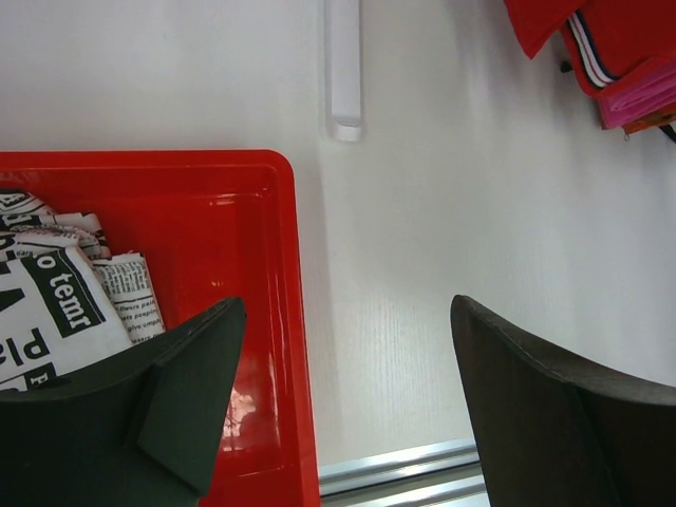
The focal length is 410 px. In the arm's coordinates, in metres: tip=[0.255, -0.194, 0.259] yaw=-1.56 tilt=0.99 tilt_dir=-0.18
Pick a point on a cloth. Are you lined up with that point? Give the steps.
Cloth: pixel (653, 92)
Where the gripper would land if lowered vertically: (287, 299)
Error right in the image ≈ 0.310 m
Error up in the image ≈ 0.179 m
Image right, in the arm's axes = (cos(yaw), sin(yaw)) = (cos(-1.56), sin(-1.56)) = (0.011, -1.000)
Image up, in the arm's axes = (-sin(yaw), cos(yaw)) = (1.000, 0.011)
Move = error right × image right + error up × image up = 0.310 × (0.011, -1.000) + 0.179 × (1.000, 0.011) = (0.182, -0.308) m
Goal = tip + move = (0.255, -0.194) + (0.182, -0.308) = (0.437, -0.502) m
Length of the move = √(0.182² + (-0.308)²) = 0.358 m
Lined up (within 0.02 m)? 0.358 ≥ 0.02, so no
